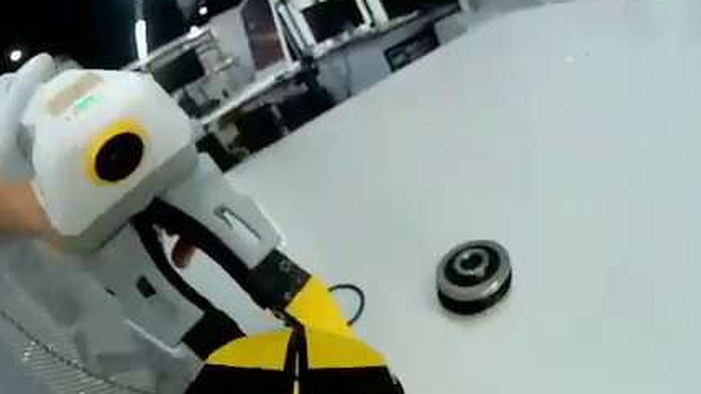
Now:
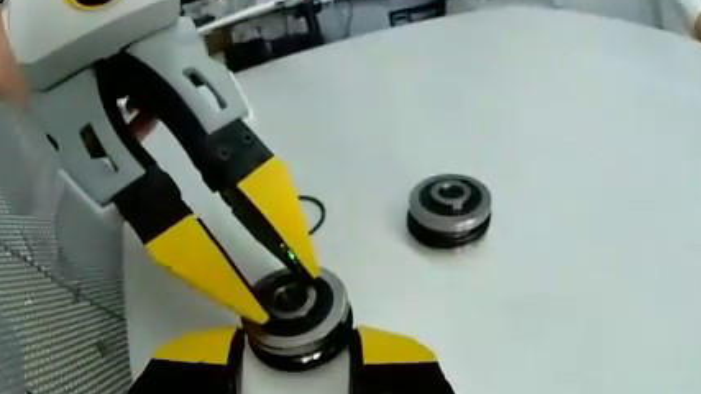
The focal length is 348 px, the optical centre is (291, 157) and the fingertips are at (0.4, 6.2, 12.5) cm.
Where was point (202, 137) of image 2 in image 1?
[245, 271]
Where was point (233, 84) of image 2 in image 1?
[261, 214]
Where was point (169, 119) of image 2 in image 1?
[209, 250]
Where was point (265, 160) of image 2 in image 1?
[304, 281]
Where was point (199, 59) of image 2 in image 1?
[225, 196]
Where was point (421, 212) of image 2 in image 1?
[448, 288]
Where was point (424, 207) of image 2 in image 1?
[450, 282]
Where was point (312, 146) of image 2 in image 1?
[339, 229]
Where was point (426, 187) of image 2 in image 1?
[448, 262]
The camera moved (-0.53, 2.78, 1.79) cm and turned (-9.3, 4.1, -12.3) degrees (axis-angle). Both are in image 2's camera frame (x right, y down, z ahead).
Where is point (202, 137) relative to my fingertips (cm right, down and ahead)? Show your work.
Same point in image 1: (245, 271)
Lens distortion: too large to triangulate
Depth ≈ 13.1 cm
Right of the camera = (x - centre x) × depth / focal length = (202 - 291) × 13.1 / 348 = -3.4 cm
Down from the camera = (y - centre y) × depth / focal length = (137 - 157) × 13.1 / 348 = -0.8 cm
Offset = (right, down, depth) - fingertips = (-3.4, -0.8, 13.1) - (0.4, 6.2, 12.5) = (-3.8, -7.0, 0.6) cm
Between the fingers? no
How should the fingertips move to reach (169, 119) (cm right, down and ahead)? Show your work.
Same point in image 1: (209, 250)
Lens distortion: too large to triangulate
Depth ≈ 13.9 cm
Right of the camera ≈ -5.1 cm
Down from the camera ≈ -1.6 cm
Offset = (right, down, depth) - fingertips = (-5.1, -1.6, 13.9) - (0.4, 6.2, 12.5) = (-5.5, -7.8, 1.4) cm
Between the fingers? no
